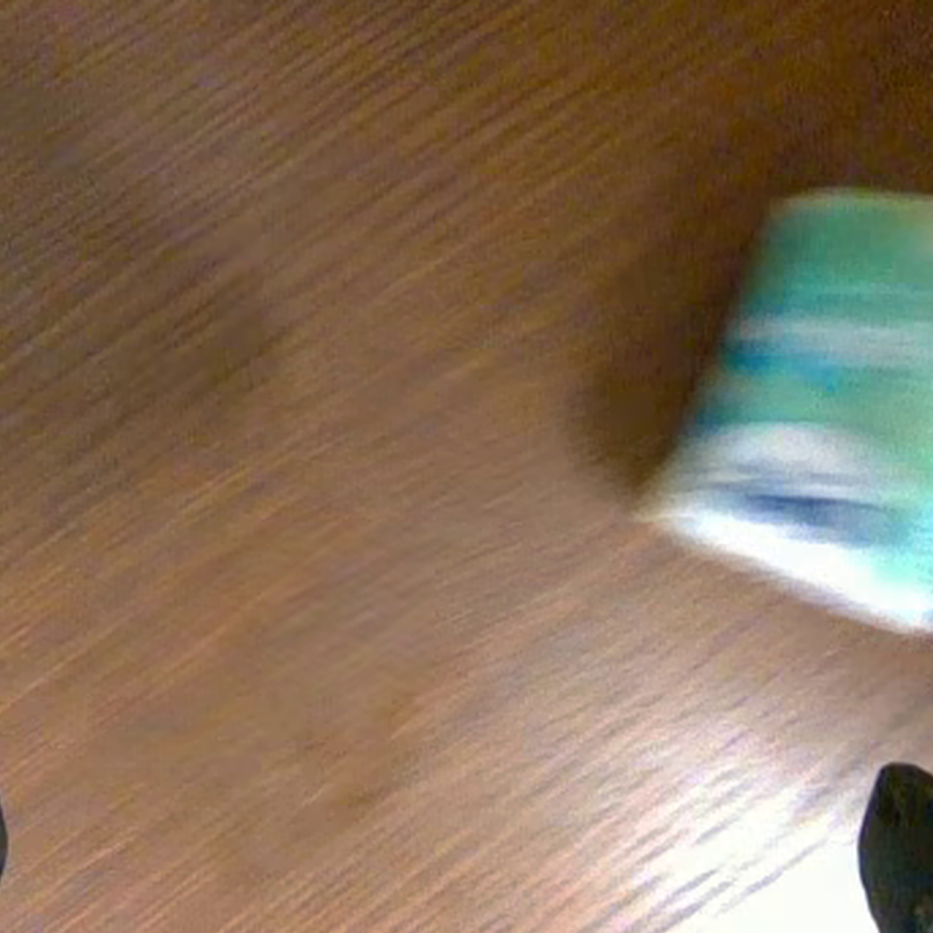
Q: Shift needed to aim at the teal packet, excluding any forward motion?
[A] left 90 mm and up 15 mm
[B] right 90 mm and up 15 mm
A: [B]
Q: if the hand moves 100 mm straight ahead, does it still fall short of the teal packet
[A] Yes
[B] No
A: [B]
